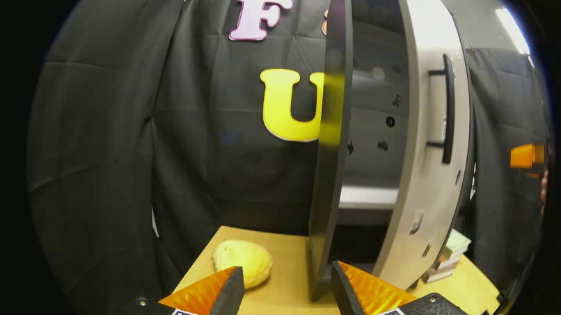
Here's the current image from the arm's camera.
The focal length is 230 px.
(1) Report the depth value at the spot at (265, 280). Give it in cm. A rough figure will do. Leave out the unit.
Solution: 56
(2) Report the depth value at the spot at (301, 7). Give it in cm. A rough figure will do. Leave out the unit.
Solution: 83
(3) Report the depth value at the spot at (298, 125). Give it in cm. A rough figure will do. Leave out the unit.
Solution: 88
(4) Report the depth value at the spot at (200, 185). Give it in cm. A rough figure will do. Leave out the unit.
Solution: 96
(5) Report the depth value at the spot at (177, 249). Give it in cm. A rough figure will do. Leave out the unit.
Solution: 103
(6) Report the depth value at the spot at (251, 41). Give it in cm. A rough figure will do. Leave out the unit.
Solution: 86
